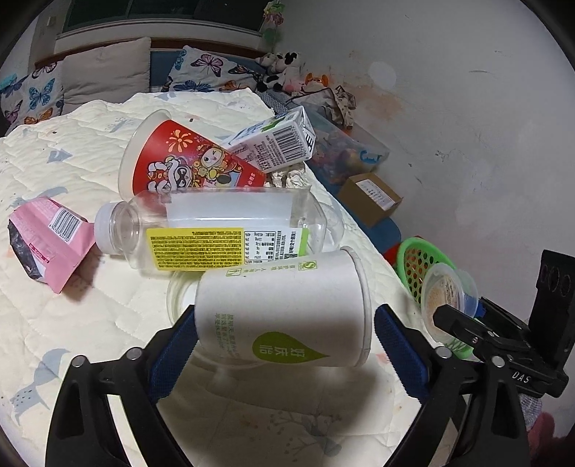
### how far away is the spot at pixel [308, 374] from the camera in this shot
approx. 14.2 centimeters

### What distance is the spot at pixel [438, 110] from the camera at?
approx. 73.0 centimeters

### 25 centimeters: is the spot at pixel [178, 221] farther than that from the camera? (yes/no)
no

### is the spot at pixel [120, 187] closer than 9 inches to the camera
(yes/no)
yes

